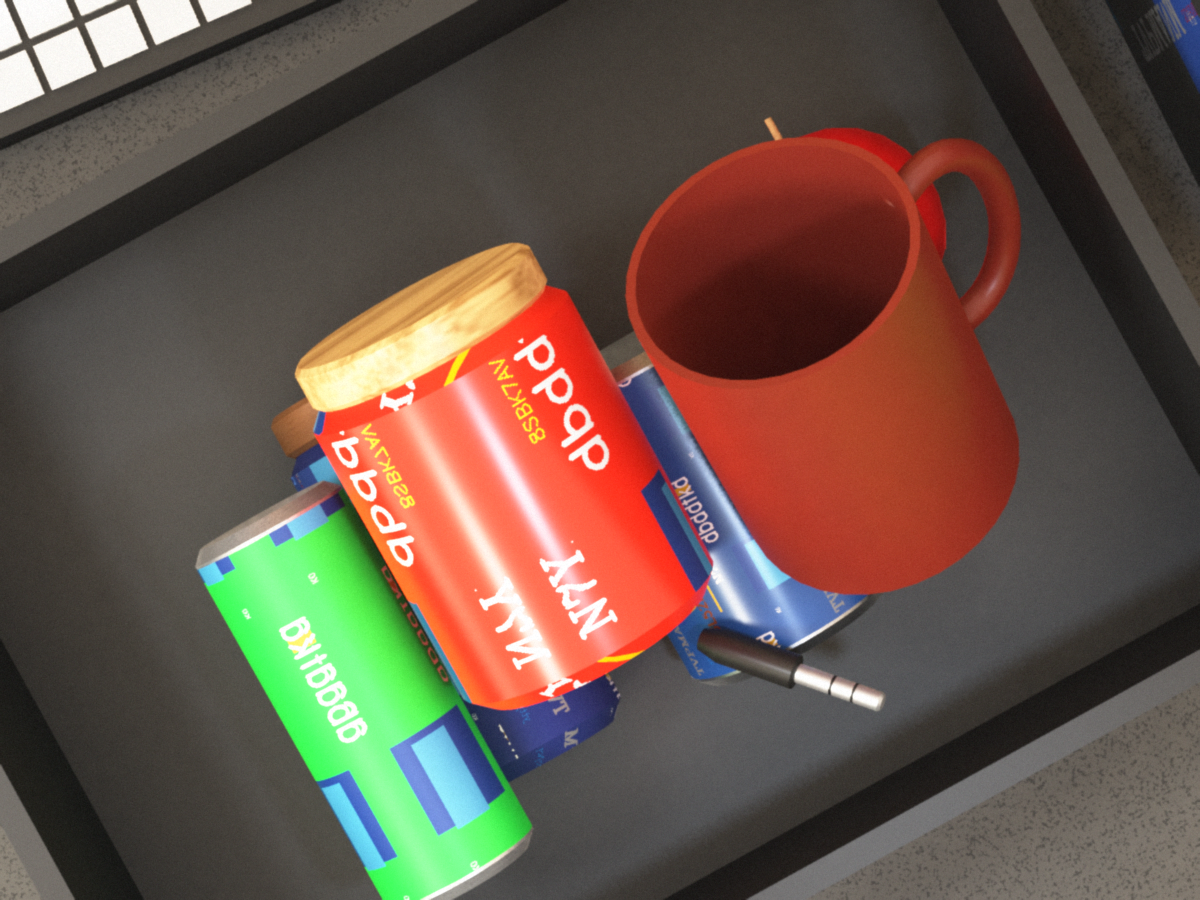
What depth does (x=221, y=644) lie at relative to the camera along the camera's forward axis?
1278 mm

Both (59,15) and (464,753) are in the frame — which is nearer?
(464,753)

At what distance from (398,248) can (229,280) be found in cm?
5.8

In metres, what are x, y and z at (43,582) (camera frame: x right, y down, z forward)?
(-0.189, 0.045, 1.278)

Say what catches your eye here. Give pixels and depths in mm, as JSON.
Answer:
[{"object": "jar", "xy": [505, 479], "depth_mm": 1122}, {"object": "mug", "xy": [860, 421], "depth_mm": 1084}]

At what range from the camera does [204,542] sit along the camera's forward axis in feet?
4.19

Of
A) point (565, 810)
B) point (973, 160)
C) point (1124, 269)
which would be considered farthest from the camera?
point (565, 810)

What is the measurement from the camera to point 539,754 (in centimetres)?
121.9

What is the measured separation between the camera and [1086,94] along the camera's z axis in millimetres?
1282

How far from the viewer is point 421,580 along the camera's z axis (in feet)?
3.75

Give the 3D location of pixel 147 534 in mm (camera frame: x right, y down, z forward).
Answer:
(-153, 29, 1278)

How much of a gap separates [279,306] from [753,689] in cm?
20.7

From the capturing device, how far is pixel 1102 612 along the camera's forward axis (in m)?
1.28

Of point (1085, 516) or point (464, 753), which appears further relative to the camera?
point (1085, 516)

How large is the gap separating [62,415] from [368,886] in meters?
0.19

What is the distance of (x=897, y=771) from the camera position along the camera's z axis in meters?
1.27

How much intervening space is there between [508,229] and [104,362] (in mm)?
144

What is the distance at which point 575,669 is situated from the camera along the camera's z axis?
3.723 ft
